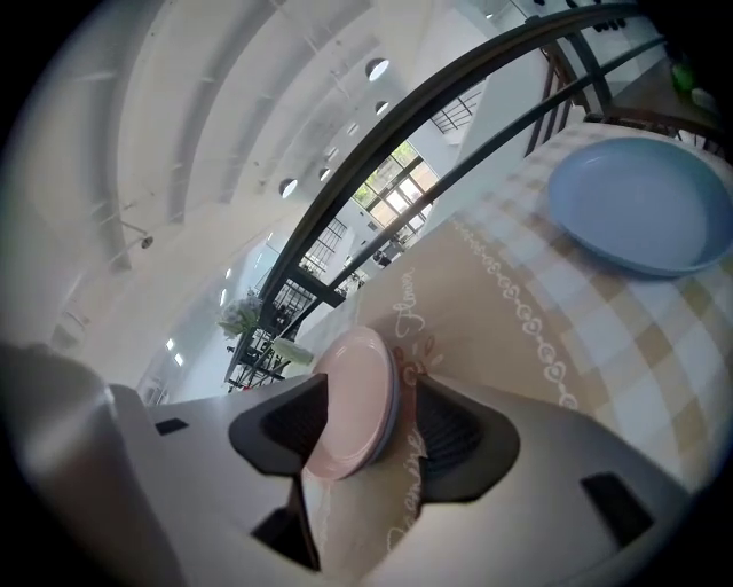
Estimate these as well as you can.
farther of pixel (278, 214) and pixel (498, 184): pixel (278, 214)
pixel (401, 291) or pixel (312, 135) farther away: pixel (312, 135)
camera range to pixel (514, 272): 18.3 cm
